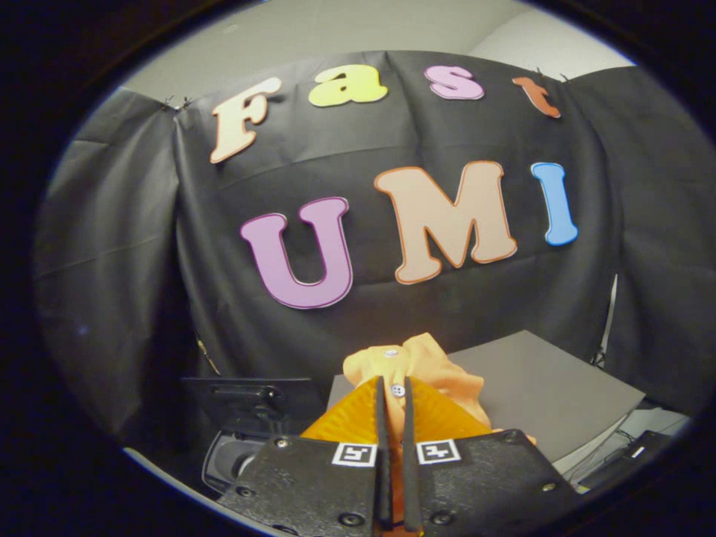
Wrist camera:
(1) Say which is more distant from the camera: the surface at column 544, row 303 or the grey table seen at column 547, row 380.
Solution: The surface at column 544, row 303
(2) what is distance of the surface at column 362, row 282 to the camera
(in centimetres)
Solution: Approx. 58.6cm
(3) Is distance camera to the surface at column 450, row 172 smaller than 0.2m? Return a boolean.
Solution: False
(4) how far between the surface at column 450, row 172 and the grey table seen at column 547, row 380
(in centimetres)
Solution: Approx. 53.4cm
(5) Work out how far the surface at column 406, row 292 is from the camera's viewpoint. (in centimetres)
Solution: Approx. 57.7cm
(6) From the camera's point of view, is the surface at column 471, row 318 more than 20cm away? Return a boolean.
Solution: True
